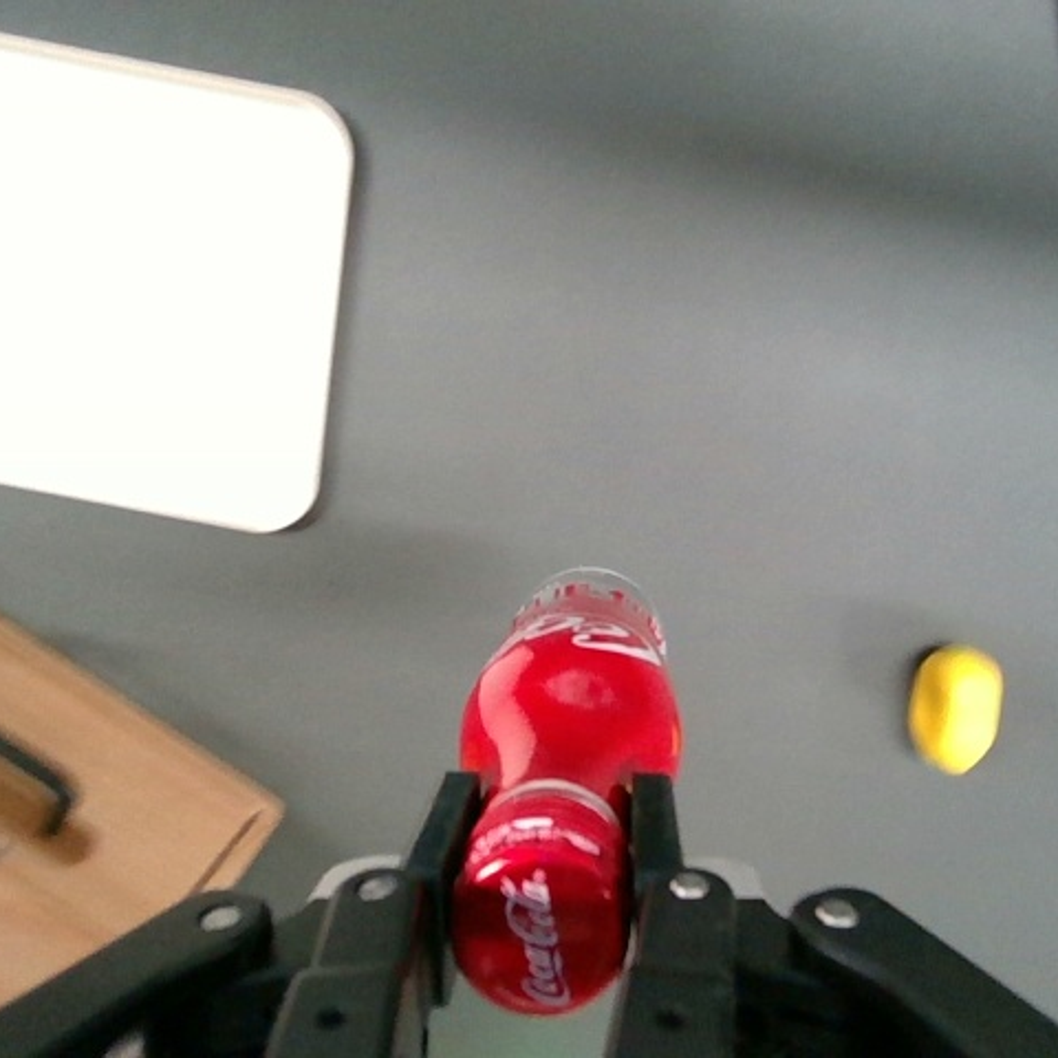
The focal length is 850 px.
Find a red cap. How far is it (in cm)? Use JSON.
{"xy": [538, 924], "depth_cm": 12.1}
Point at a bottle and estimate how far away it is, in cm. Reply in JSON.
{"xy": [569, 715], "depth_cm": 16.8}
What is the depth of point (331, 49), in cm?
48.2
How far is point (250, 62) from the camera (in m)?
0.48
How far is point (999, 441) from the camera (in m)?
0.53
